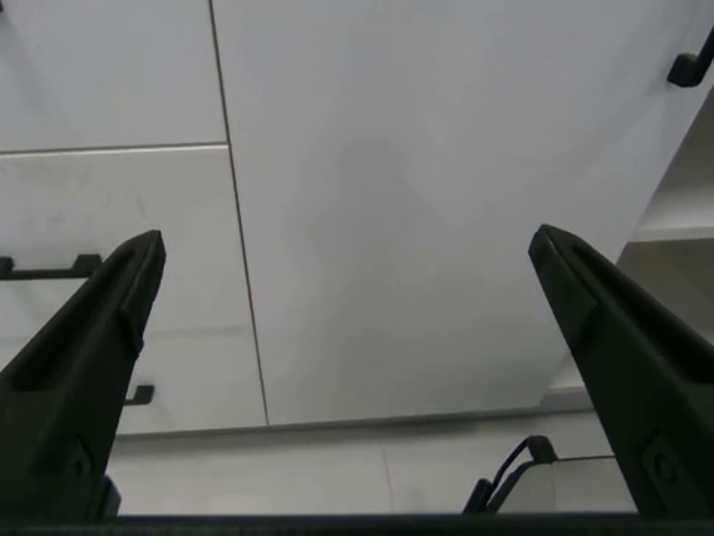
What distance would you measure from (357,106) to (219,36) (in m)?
0.11

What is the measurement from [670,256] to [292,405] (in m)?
0.74

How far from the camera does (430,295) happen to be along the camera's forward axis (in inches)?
21.10

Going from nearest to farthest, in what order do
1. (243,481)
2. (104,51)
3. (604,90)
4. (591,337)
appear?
(591,337)
(104,51)
(604,90)
(243,481)

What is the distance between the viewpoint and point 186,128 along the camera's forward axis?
37.5 cm

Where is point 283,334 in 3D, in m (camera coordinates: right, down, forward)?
(-0.084, 0.075, 0.548)

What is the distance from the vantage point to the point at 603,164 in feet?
1.49

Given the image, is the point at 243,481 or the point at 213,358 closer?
the point at 213,358

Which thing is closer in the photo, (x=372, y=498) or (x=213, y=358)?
(x=213, y=358)

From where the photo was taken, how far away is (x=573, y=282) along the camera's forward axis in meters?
0.11

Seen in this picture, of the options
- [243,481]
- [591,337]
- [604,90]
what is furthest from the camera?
[243,481]

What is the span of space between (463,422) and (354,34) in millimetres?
641

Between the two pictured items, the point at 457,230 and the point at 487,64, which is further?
the point at 457,230

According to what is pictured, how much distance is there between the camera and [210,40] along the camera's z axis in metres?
0.34

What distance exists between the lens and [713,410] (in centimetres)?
7.9

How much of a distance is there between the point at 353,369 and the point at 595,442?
446 millimetres

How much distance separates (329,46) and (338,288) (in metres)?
0.24

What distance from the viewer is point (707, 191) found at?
60.6cm

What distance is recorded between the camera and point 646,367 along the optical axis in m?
0.09

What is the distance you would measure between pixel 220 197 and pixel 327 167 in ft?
0.32

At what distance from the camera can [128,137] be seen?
37.3cm

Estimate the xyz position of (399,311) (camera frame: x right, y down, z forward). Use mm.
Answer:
(46, 48, 548)

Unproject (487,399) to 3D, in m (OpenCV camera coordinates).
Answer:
(0.179, 0.183, 0.692)
